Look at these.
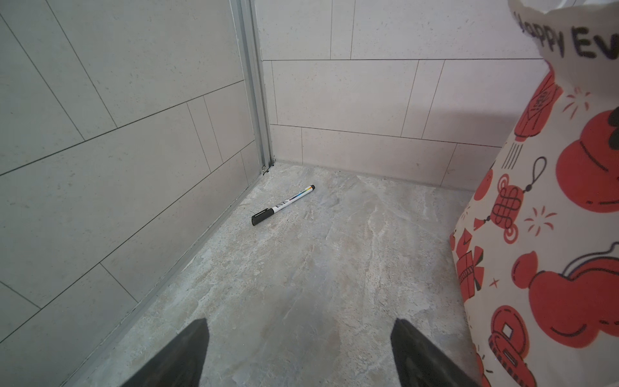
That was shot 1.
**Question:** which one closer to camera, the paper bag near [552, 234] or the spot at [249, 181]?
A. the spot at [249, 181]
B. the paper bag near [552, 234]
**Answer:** B.

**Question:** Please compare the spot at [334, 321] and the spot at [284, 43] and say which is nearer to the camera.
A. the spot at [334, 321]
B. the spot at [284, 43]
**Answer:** A.

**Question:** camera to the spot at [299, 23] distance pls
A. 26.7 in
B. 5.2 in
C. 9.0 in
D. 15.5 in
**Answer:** D.

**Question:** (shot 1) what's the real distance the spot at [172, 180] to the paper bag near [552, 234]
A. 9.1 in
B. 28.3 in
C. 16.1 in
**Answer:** C.

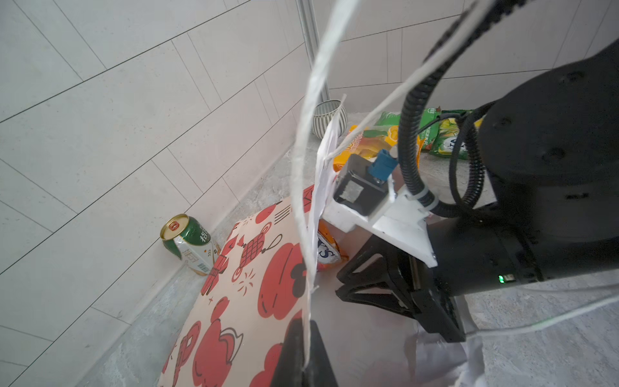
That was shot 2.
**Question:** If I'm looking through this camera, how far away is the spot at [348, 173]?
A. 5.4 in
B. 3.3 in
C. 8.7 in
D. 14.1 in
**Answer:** A.

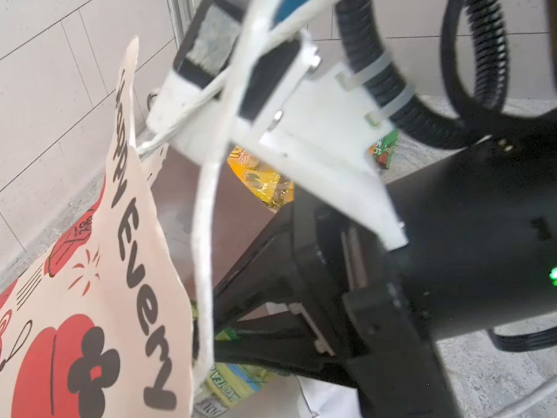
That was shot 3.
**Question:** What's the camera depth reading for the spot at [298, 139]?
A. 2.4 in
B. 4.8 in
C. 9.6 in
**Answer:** B.

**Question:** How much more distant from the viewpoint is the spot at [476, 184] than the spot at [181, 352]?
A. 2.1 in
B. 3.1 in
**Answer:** A.

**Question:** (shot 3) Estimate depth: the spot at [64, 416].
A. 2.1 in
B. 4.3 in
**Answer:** B.

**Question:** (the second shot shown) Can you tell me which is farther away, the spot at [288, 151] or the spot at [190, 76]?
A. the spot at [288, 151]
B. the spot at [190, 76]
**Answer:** A.

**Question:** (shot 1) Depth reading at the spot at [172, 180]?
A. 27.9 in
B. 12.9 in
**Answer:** B.

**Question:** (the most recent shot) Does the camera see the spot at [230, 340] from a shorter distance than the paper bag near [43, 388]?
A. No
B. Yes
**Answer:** A.

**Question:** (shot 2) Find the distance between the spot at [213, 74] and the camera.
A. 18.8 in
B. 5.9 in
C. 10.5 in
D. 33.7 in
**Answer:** A.

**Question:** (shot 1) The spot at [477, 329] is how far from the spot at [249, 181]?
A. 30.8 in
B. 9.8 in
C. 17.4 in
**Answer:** C.

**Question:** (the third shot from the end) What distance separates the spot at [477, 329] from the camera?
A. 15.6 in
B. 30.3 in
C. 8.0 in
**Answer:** C.

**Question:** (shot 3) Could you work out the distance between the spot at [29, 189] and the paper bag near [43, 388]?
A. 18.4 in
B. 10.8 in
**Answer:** A.

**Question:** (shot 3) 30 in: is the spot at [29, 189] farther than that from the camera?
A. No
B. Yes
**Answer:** A.

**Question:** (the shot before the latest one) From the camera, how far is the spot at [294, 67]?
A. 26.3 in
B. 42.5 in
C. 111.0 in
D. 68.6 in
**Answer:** A.

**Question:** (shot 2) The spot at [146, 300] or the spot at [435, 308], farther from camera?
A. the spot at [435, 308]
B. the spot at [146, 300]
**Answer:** B.

